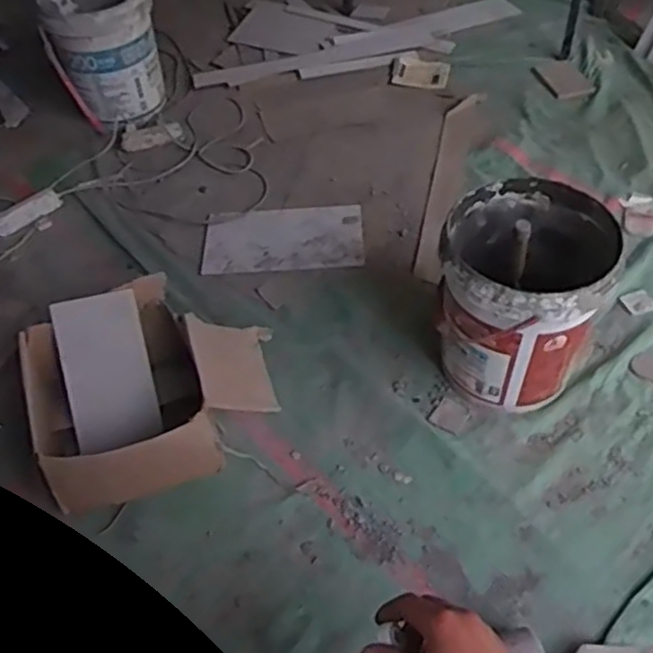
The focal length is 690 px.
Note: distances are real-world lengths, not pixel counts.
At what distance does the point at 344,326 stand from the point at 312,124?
0.774 meters

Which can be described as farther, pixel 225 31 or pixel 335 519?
pixel 225 31

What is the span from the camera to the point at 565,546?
121.6 centimetres

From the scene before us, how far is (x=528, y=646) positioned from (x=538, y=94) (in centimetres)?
165.5

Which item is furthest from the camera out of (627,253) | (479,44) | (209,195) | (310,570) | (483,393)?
(479,44)

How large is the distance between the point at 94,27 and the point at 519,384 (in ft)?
4.748

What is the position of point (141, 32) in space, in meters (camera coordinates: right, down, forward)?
(-0.513, -0.814, 1.924)

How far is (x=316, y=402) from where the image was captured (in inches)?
56.21

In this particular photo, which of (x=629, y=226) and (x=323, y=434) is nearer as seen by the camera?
(x=323, y=434)

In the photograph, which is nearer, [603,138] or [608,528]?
[608,528]

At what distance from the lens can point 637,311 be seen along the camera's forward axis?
1538mm

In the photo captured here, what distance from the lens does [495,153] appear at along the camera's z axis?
1952mm

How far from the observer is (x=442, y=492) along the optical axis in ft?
4.250

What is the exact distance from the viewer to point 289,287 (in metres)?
1.645

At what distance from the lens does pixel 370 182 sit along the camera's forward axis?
6.197 ft

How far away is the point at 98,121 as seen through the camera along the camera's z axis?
2.039 m

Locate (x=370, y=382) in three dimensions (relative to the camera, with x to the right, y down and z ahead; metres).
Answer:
(0.093, 0.117, 1.453)

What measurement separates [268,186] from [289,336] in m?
0.545

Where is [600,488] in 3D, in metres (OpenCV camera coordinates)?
(0.507, 0.300, 1.286)

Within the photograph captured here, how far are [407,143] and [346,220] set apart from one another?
35.9 centimetres

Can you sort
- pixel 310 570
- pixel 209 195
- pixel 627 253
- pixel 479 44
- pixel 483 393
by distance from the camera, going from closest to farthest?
pixel 310 570 < pixel 483 393 < pixel 627 253 < pixel 209 195 < pixel 479 44

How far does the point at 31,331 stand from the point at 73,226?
22.23 inches

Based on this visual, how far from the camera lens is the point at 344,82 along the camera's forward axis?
2172 millimetres
